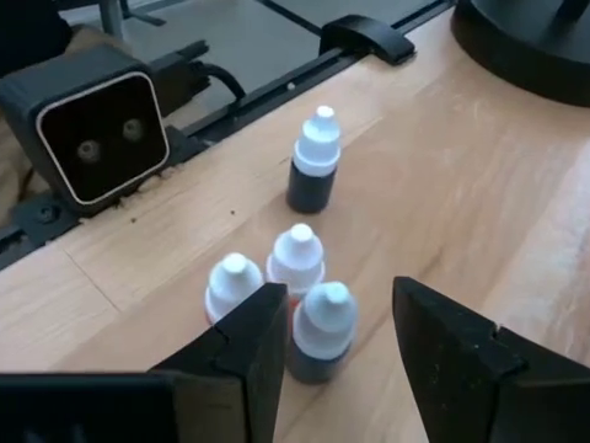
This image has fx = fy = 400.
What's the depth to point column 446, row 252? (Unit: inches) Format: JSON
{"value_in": 6.6}
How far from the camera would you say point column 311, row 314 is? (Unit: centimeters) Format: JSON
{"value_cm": 10.4}
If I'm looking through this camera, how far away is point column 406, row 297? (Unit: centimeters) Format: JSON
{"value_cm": 9.4}
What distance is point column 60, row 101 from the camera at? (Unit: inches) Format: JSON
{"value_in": 5.0}
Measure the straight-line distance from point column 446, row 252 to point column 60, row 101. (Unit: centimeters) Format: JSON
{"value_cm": 15.3}
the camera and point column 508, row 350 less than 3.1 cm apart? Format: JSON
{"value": false}
